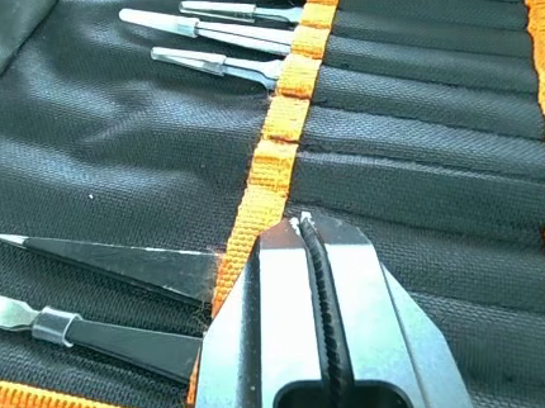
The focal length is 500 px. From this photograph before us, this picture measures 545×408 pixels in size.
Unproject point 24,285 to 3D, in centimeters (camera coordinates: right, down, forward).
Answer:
(-5.6, 1.9, 11.0)

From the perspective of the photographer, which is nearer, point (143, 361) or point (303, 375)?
point (303, 375)

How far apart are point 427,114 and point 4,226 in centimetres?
11.5

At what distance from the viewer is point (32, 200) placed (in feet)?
0.403

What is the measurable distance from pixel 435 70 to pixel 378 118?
1.03 inches

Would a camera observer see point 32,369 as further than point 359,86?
No

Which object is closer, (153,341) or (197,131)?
(153,341)

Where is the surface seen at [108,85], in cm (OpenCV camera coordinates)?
(-4.9, -3.6, 14.7)

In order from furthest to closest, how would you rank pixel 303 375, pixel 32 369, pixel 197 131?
1. pixel 197 131
2. pixel 32 369
3. pixel 303 375

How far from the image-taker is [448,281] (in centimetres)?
11.2

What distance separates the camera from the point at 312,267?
0.242 feet

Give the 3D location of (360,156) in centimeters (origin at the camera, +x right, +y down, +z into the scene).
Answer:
(2.3, -1.2, 12.9)

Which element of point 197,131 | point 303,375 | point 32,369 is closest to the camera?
point 303,375

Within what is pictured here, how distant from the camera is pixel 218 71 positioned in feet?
0.475

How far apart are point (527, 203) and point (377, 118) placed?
4.3cm

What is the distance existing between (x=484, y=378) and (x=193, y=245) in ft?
0.222

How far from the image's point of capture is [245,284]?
75 mm

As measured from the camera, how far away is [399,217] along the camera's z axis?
120 mm

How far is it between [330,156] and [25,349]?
0.274 ft

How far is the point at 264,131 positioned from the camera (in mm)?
132

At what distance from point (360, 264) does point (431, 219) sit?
5.1cm

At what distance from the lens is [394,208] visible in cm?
12.1

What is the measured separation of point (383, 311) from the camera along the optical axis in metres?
0.068
